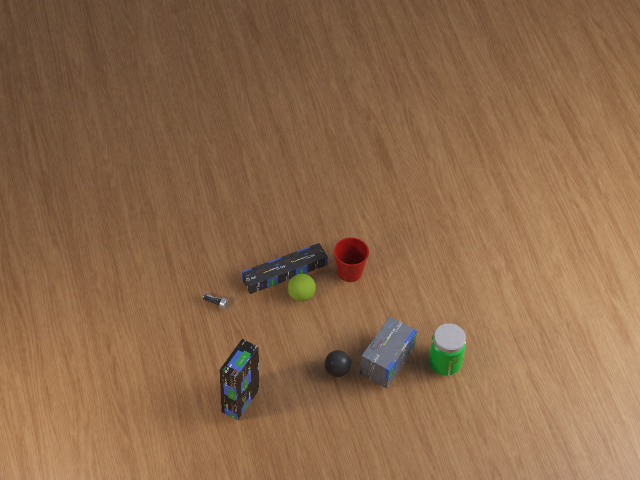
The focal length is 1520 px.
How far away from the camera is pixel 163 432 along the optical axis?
312.3cm

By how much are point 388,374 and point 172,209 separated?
2.200ft

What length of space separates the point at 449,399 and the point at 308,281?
39.8cm

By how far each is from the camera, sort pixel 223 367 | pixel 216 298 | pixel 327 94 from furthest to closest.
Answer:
pixel 327 94, pixel 216 298, pixel 223 367

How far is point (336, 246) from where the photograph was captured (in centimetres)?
332.0

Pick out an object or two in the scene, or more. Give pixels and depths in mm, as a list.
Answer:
- ball (337, 363): 3172 mm
- cup (351, 258): 3378 mm

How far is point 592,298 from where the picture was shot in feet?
11.00

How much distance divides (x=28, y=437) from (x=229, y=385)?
43.3cm

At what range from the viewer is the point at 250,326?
3.28 metres

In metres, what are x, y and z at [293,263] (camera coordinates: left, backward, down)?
(0.058, -3.346, 0.052)

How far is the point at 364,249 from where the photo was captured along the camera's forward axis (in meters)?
3.33

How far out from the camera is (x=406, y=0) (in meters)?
3.89

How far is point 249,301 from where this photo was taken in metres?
3.32

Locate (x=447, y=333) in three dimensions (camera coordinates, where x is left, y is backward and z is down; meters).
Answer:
(-0.265, -3.163, 0.194)

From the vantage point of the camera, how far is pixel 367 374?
10.502 feet

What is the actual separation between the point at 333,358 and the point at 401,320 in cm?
20.9

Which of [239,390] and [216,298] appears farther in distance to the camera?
[216,298]

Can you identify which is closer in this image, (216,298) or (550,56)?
(216,298)
